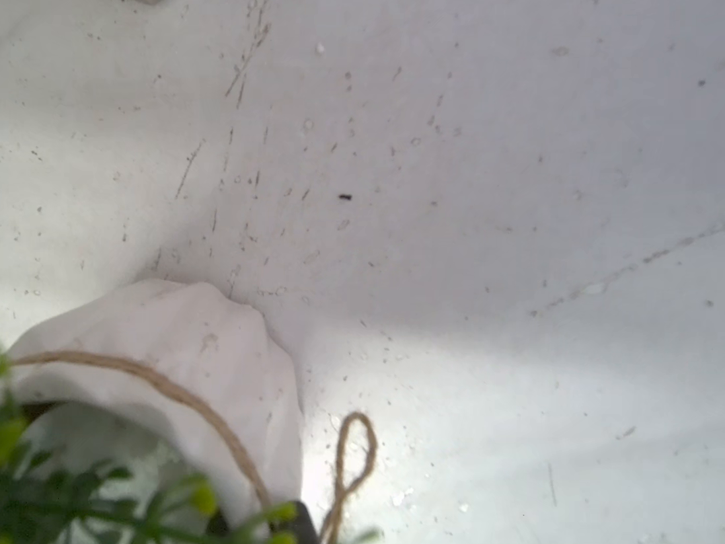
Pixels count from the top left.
Q: distance from camera to the point at 499,152?
a: 29.9 cm b: 7.6 cm c: 59.2 cm d: 15.1 cm
A: d: 15.1 cm
Q: Report the depth value at the point at 398,69.
a: 14.7 cm b: 10.0 cm
A: a: 14.7 cm
Q: In this photo, does the point at 326,234 lie less than 40 cm from the point the shot was taken from?
a: Yes b: No
A: a: Yes
Q: How far apart, point to point, are the point at 398,69 and the point at 449,392?
a: 2.5 cm b: 5.0 cm c: 10.0 cm
A: c: 10.0 cm
Q: What is the depth value of the point at 388,421?
a: 7.4 cm b: 34.8 cm c: 75.2 cm d: 16.1 cm
A: d: 16.1 cm
Q: Estimate how far from the lens the point at 449,392 is.
a: 109.9 cm b: 16.0 cm c: 57.8 cm d: 30.4 cm
A: b: 16.0 cm
Q: Under 30 cm from the camera, the point at 256,246?
a: No b: Yes
A: b: Yes
